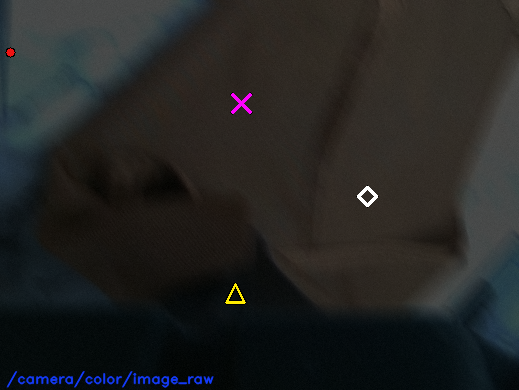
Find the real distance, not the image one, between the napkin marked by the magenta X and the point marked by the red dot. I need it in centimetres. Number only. 6.5
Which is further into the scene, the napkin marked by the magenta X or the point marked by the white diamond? point marked by the white diamond
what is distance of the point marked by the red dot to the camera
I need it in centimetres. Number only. 8.6
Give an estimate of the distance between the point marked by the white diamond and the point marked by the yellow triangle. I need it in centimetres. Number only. 13.7
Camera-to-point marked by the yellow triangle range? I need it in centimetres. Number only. 8.8
